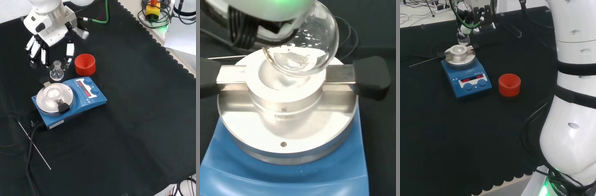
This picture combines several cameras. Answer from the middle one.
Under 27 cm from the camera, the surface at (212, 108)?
No.
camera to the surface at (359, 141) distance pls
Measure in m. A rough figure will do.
0.26 m.
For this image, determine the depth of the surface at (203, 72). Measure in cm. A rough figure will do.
24 cm.
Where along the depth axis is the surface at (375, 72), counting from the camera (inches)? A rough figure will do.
9 in.
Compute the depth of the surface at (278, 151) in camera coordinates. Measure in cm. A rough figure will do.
22 cm.
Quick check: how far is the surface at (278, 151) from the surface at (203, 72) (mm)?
107 mm.
